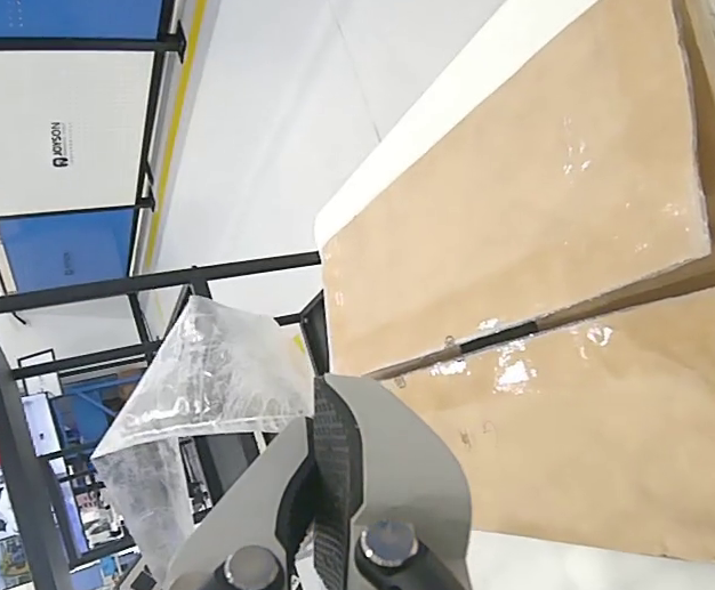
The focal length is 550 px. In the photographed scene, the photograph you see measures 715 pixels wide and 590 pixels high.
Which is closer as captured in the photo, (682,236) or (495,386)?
(682,236)

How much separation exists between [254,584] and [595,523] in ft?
0.836

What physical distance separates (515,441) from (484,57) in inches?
14.33

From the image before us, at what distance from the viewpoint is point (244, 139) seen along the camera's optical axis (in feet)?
8.462

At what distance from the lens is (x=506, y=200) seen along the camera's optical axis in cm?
28.6

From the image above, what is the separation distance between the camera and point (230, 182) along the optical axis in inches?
109.96

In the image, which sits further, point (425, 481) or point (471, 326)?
point (471, 326)

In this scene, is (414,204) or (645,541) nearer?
(645,541)

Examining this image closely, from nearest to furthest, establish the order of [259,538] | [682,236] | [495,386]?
[259,538] → [682,236] → [495,386]

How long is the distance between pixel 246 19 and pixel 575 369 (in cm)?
246.4

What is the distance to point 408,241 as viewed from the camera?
14.47 inches

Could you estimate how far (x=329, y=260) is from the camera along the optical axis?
0.479 meters

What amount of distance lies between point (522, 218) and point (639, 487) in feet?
0.454

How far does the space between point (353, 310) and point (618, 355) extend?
9.05 inches

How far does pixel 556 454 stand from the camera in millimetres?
282

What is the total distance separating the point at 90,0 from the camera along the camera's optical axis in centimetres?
245.5

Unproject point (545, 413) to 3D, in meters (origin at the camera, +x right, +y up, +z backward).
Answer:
(0.095, -0.064, -0.279)

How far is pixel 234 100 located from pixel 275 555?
2.726 meters

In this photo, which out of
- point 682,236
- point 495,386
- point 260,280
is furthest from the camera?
point 260,280

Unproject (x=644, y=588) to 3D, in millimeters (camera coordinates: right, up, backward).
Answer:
(246, -252, -438)

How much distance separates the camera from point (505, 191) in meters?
0.287

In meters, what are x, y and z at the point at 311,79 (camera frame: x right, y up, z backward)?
(-0.171, 0.722, -2.018)

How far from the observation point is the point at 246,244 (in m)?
2.754
